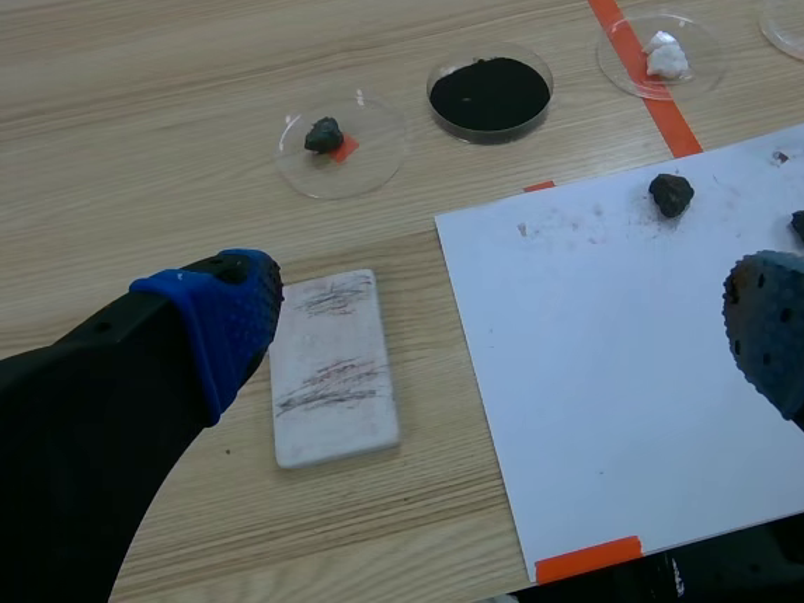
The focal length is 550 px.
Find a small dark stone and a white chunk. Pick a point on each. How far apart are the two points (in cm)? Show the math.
Small dark stone: at (324, 136), depth ≈ 36.2 cm
White chunk: at (667, 56), depth ≈ 38.3 cm
Offset in the image plane ≈ 24.2 cm
Depth offset = 38.3 − 36.2 = 2.1 cm
Distance = √(offset in the image plane² + depth offset²) = √(24.2² + 2.1²) = 24.3 cm
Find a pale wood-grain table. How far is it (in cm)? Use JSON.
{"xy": [142, 114], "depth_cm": 40.6}
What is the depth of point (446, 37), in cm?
42.5
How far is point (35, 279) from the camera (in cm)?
34.3
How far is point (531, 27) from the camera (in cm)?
42.4
